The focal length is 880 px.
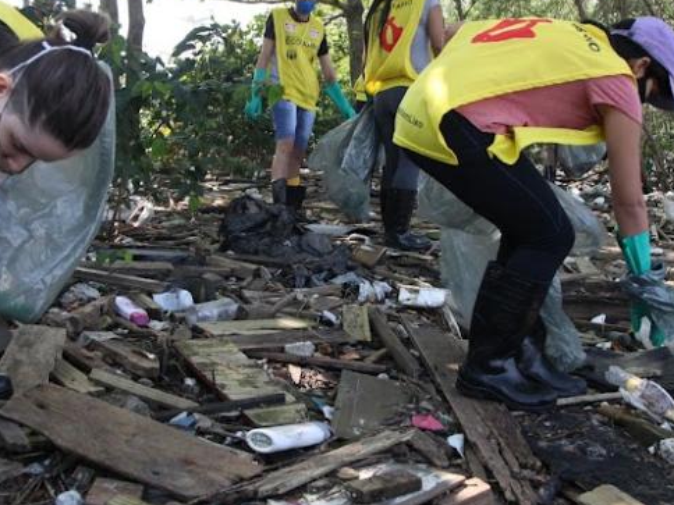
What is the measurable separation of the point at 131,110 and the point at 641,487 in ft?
11.2

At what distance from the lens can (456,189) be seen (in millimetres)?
3334

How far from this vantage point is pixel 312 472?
107 inches

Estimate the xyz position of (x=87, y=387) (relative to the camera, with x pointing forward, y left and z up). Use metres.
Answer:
(3.24, 0.91, -0.49)

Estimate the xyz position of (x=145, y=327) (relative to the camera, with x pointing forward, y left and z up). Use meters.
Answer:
(4.10, 0.89, -0.35)

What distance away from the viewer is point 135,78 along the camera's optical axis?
195 inches

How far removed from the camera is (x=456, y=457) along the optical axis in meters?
3.00

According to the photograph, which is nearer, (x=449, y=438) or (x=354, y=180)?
(x=449, y=438)

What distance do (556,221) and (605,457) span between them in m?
0.84

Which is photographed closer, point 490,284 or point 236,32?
point 490,284

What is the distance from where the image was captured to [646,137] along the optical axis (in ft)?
28.4

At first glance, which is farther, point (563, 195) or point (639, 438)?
point (563, 195)

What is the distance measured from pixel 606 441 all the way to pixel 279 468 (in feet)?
3.83

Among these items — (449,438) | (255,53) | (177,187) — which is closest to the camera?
(449,438)

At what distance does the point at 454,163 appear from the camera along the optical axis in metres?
3.23

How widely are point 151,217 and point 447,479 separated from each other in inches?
164

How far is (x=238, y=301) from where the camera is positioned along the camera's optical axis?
15.2 ft

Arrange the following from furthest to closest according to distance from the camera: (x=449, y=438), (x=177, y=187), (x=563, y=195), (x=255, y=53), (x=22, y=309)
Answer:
1. (x=255, y=53)
2. (x=177, y=187)
3. (x=563, y=195)
4. (x=449, y=438)
5. (x=22, y=309)

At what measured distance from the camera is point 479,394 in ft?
11.1

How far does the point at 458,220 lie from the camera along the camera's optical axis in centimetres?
387

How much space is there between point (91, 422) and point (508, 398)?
1509mm

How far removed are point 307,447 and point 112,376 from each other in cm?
88

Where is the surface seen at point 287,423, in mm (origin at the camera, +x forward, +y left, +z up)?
(3105, 173, -595)
